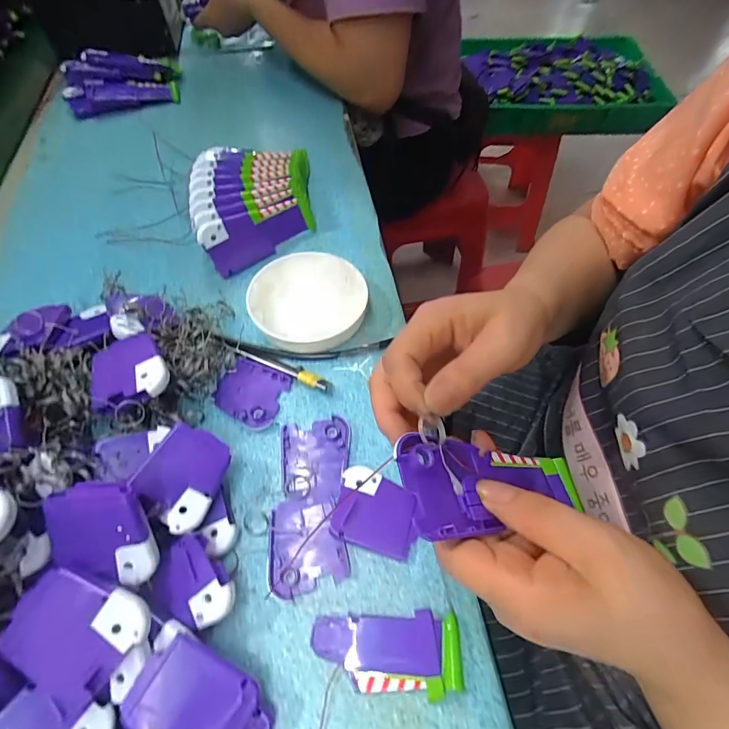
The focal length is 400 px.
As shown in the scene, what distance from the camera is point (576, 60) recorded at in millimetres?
1109

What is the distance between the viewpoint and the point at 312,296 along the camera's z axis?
1.223 ft

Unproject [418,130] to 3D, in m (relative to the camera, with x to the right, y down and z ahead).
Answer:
(0.093, -0.398, 0.689)

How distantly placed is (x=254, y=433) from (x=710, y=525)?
11.57 inches

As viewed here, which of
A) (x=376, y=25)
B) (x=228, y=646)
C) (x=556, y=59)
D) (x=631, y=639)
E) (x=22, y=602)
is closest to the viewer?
(x=631, y=639)

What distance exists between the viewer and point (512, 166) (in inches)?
61.02

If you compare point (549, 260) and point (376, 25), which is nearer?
point (549, 260)

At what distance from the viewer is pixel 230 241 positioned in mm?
395

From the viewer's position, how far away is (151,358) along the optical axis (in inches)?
11.59

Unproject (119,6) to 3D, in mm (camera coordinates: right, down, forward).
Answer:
(-373, -545, 615)

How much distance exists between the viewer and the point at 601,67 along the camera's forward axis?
3.548 ft

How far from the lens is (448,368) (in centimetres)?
22.1

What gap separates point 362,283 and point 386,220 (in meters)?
0.535

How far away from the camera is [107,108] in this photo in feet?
1.798

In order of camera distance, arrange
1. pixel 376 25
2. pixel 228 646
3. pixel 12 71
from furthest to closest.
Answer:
pixel 12 71
pixel 376 25
pixel 228 646

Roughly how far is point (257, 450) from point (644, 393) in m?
0.268

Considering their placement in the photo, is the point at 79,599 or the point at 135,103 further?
the point at 135,103

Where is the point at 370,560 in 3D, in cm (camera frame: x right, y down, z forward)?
(0.4, 13.5, 27.8)

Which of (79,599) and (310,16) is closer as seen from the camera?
(79,599)

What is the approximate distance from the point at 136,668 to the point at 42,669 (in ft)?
0.143

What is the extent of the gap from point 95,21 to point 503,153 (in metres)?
1.287

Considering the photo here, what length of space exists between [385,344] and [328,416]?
84 mm

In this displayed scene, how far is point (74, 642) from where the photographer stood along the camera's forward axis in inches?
8.33
